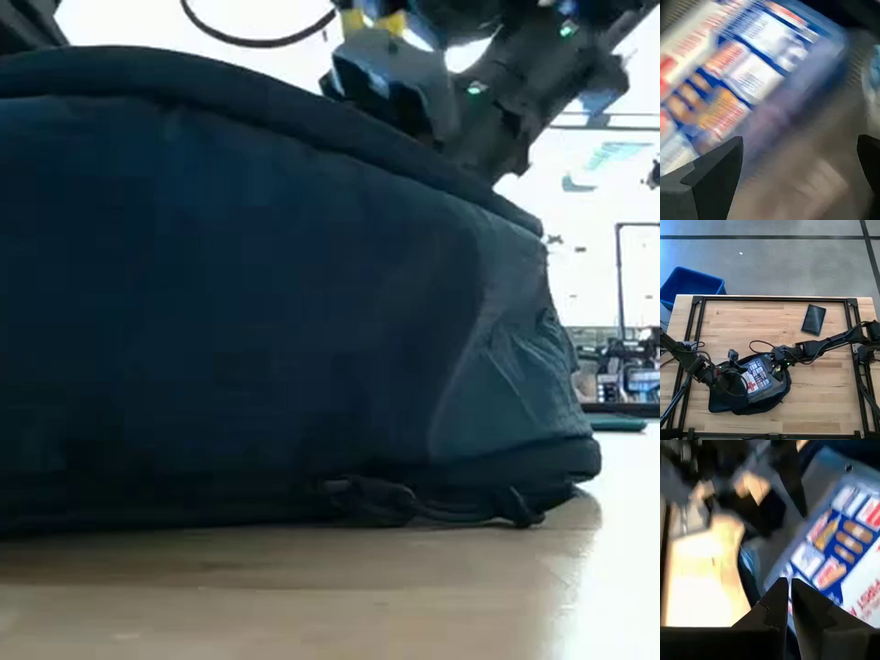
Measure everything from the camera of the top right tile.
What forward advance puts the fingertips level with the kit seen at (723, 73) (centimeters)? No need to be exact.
approximately 4 centimeters
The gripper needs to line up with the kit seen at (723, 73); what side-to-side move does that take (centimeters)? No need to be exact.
left by 5 centimeters
